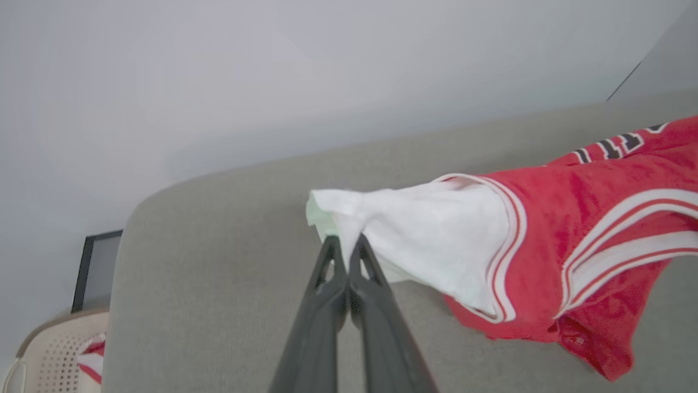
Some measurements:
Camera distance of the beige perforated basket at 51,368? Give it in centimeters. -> roughly 60.1 cm
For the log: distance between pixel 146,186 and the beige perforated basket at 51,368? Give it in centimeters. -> roughly 44.1 cm
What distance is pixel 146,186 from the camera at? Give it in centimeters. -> roughly 62.8 cm
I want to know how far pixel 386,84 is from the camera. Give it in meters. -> roughly 0.507 m
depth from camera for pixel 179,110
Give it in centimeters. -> roughly 47.0 cm
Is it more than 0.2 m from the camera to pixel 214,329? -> yep
